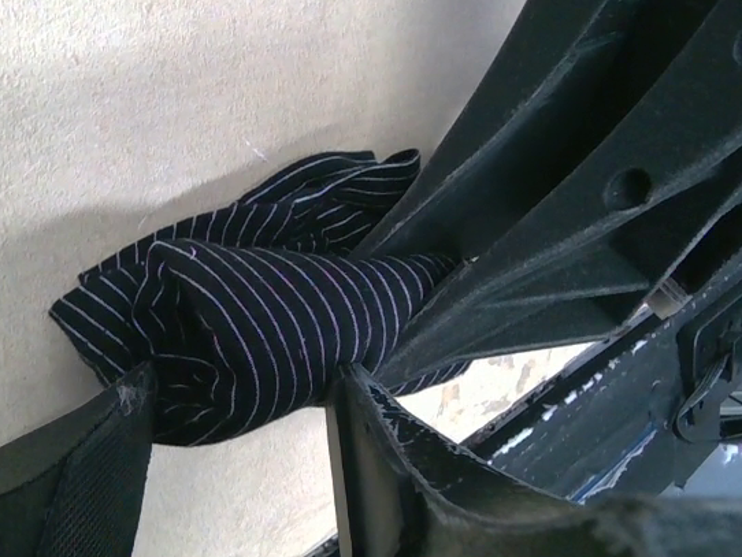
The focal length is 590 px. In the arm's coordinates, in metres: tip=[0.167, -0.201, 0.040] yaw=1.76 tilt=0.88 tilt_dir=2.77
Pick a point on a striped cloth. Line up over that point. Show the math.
Striped cloth: at (234, 299)
Going straight down, the gripper lands at: (254, 376)
Error right in the picture ≈ -0.008 m
Error up in the picture ≈ 0.021 m
Picture right, in the arm's axes = (cos(yaw), sin(yaw)) = (cos(1.76), sin(1.76)) = (-0.188, 0.982)
Picture up, in the arm's axes = (-sin(yaw), cos(yaw)) = (-0.982, -0.188)
Move = error right × picture right + error up × picture up = -0.008 × (-0.188, 0.982) + 0.021 × (-0.982, -0.188) = (-0.019, -0.012) m
New position = tip + move = (0.167, -0.201) + (-0.019, -0.012) = (0.148, -0.213) m
Distance to move = √((-0.019)² + (-0.012)²) = 0.022 m
Lined up before moving (within 0.02 m)? 0.022 ≥ 0.02, so no
